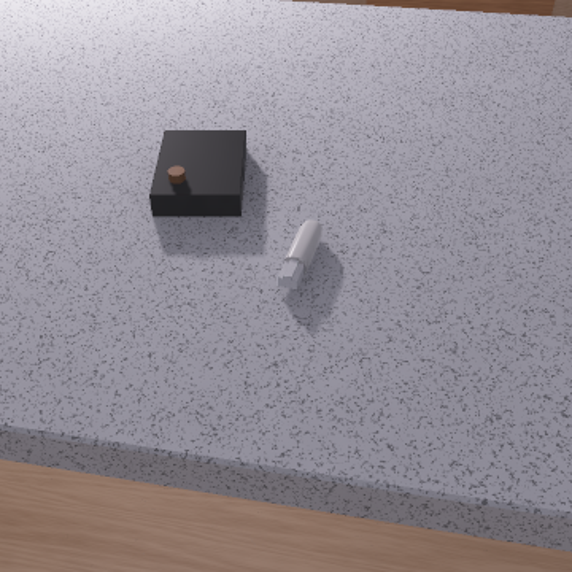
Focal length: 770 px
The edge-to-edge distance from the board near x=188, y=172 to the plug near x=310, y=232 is 4.4 centimeters.
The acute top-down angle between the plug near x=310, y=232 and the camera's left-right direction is 72 deg.
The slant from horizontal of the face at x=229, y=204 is 89 deg.
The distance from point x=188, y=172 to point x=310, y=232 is 9.8 centimeters.
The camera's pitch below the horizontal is 43 deg.
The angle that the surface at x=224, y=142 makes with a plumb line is 90 deg.
